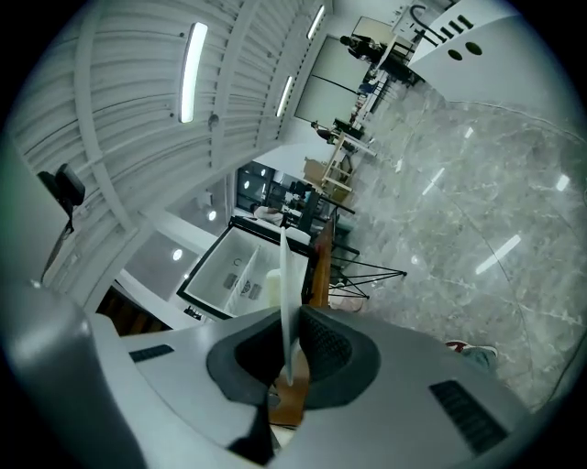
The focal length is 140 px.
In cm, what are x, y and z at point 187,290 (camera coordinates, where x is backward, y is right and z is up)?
(-46.6, -43.4, -22.2)

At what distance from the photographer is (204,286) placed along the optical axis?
579 mm

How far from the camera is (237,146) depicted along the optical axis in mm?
3496

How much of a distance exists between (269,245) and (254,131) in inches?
195.13

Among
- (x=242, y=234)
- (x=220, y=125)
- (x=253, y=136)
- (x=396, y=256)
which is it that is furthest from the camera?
(x=253, y=136)

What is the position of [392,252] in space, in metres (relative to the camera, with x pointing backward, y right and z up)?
(-1.342, 1.097, -0.171)

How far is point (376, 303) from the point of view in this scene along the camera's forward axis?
1.220 m

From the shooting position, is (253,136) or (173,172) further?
(253,136)

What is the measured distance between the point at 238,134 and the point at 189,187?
2.269 m

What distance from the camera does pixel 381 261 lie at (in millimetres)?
1465

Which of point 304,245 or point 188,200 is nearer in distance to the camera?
point 304,245

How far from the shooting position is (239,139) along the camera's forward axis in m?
3.452

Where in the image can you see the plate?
[286,267]

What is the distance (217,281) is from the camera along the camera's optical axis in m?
0.687

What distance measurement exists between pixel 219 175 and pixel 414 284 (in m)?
3.949

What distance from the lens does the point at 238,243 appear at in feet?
2.525

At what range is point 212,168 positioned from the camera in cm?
285.9

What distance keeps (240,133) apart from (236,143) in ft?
1.106
